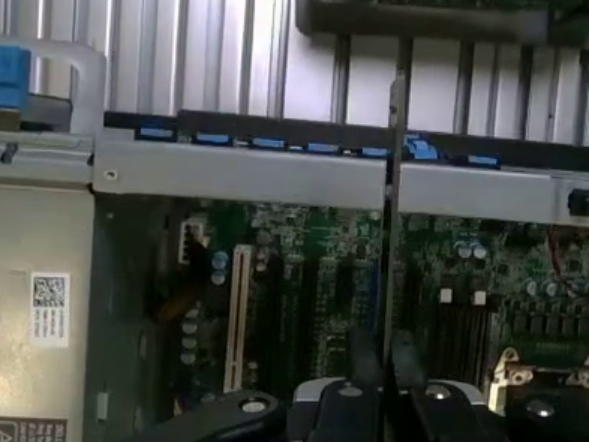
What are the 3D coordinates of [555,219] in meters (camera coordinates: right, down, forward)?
(0.093, 0.000, 0.204)

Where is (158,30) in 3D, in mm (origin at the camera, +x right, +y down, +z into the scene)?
(-82, -115, 352)

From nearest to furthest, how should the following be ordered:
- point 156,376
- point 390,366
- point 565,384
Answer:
1. point 390,366
2. point 156,376
3. point 565,384

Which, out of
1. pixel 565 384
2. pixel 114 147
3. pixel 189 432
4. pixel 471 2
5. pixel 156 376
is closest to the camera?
pixel 189 432

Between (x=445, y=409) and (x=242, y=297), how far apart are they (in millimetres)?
260

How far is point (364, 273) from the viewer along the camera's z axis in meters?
0.361

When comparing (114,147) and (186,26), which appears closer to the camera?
(114,147)

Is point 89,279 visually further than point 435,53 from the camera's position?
No

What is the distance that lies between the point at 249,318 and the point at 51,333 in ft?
0.535

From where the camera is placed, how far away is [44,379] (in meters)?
0.210

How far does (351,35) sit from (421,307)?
0.174 meters

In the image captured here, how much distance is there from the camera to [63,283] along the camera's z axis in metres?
0.206

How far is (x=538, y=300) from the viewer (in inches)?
14.42

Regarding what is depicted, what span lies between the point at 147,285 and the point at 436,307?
0.173 metres

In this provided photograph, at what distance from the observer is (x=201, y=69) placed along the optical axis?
0.356 meters

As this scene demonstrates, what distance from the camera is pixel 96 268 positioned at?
0.699 feet

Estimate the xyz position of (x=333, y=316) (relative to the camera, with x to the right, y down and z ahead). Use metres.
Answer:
(0.024, 0.058, 0.363)

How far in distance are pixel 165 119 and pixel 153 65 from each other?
34 millimetres

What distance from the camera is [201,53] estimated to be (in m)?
0.355

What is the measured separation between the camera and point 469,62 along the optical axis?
0.362 metres

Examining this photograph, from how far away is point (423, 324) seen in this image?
14.35 inches

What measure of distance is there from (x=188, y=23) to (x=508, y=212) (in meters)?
0.235
